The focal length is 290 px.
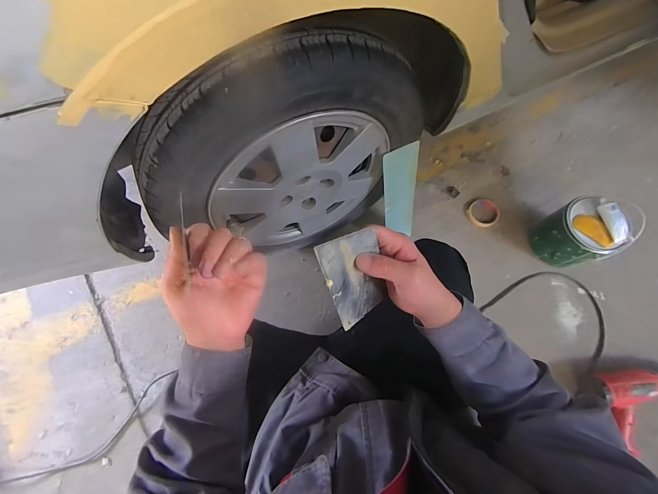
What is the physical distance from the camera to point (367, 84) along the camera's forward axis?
440 millimetres

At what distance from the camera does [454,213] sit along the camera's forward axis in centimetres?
96.0

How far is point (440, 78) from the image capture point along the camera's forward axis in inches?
24.32

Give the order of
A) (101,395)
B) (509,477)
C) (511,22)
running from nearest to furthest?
(509,477), (511,22), (101,395)

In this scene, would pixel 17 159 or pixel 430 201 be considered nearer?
pixel 17 159

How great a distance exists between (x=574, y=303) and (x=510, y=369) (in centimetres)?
73.0

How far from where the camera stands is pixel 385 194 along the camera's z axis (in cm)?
72.8

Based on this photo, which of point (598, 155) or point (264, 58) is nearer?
point (264, 58)

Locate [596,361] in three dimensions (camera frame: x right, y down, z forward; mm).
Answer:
(762, 328, 836)

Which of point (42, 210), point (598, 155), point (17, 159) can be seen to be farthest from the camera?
point (598, 155)

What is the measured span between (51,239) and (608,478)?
0.683m

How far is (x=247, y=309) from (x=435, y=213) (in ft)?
2.678

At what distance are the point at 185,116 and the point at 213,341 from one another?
0.292 meters

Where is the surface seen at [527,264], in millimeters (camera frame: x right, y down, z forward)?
(600, 53, 886)

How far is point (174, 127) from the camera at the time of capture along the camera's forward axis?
39.5 centimetres

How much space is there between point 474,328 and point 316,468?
227mm

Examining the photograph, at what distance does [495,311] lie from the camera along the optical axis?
2.820 feet

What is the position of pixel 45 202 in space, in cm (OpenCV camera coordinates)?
(-34.2, -5.4, 35.4)

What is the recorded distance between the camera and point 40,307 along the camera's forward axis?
88.3 cm

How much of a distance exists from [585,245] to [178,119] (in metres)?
0.940

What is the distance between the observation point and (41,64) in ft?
0.774

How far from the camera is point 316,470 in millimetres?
278

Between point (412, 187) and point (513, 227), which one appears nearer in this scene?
point (412, 187)
